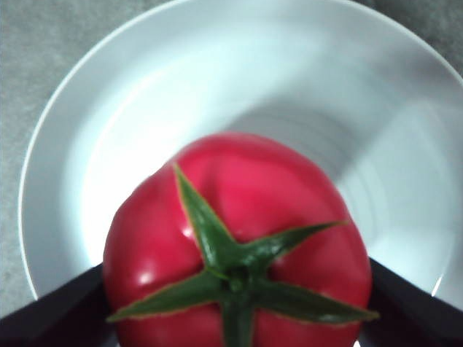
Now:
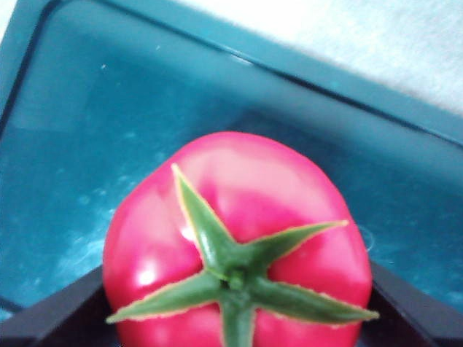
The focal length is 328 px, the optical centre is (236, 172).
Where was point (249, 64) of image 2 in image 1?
out of view
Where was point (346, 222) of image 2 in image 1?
moved
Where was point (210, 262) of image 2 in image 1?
moved
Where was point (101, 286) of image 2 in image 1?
on the gripper
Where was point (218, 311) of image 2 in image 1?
moved
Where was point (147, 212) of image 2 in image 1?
moved
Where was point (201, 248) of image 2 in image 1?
moved
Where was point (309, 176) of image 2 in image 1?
moved
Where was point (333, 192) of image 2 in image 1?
moved
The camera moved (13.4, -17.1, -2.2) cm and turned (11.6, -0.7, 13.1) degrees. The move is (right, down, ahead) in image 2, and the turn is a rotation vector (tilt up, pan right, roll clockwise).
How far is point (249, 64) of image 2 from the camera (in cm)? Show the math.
Match in image 1: out of view, so can't triangulate
Depth: about 13.1 cm
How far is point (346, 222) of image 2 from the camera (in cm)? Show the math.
Match in image 1: it moved, so can't triangulate
Depth: about 7.4 cm
